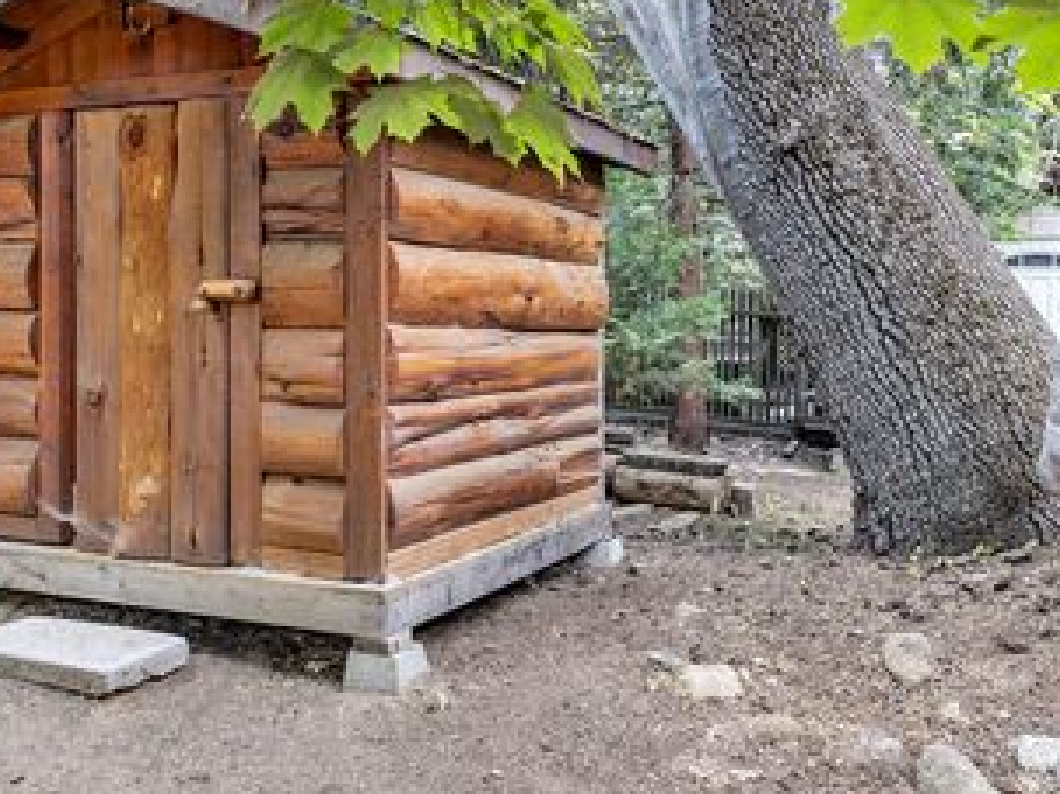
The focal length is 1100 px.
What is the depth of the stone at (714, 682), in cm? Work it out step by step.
Opposite edges: (676, 683), (743, 683)
Real span: about 22.3 cm
Apparent span = 743 - 676 = 67 px
Distance from the camera = focal length * real span / apparent span = 1100 * 22.3 / 67 = 366.1 cm
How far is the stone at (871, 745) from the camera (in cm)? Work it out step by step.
Opposite edges: (826, 745), (905, 748)
Real span: about 22.6 cm
Apparent span = sqrt((905 - 826)^2 + (748 - 745)^2) = 79 px
Distance from the camera = focal length * real span / apparent span = 1100 * 22.6 / 79 = 314.7 cm
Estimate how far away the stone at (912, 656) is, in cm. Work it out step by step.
Opposite edges: (880, 658), (936, 658)
Real span: about 18.3 cm
Apparent span = 936 - 880 = 56 px
Distance from the camera = focal length * real span / apparent span = 1100 * 18.3 / 56 = 359.5 cm
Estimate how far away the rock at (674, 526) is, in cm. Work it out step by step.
Opposite edges: (652, 526), (701, 523)
Real span: about 30.9 cm
Apparent span = sqrt((701 - 652)^2 + (526 - 523)^2) = 49 px
Distance from the camera = focal length * real span / apparent span = 1100 * 30.9 / 49 = 693.7 cm
